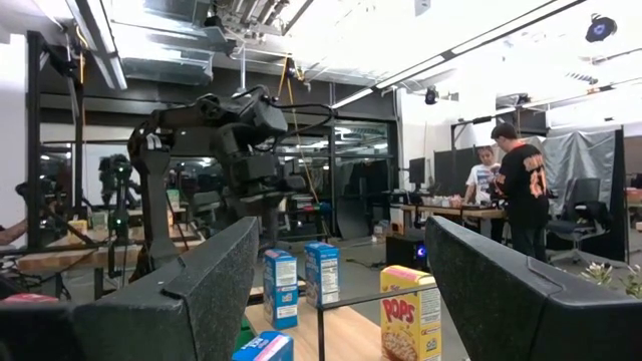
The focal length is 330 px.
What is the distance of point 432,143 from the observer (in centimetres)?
493.3

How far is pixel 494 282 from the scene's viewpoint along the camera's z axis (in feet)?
0.237

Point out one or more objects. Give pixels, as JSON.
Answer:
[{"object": "table", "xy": [468, 211]}]

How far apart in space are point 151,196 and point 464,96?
5.057m

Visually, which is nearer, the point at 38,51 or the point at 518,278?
the point at 518,278

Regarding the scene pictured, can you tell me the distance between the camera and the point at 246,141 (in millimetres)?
521

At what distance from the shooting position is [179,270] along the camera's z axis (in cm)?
6.9

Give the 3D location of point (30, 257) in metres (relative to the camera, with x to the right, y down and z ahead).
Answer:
(-1.401, 0.383, 1.566)

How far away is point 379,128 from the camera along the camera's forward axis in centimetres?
507.1

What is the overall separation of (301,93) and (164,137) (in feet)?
14.546

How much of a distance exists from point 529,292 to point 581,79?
5.601 meters

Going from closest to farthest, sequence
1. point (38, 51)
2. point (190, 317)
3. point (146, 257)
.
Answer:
point (190, 317), point (146, 257), point (38, 51)

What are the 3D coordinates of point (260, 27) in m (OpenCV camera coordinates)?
(-0.649, -1.656, 3.574)

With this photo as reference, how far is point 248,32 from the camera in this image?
3.529 meters

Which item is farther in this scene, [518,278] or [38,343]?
[518,278]

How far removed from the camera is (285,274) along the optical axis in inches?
23.95

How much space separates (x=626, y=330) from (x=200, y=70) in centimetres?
463.5

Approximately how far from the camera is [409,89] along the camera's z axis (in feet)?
16.339
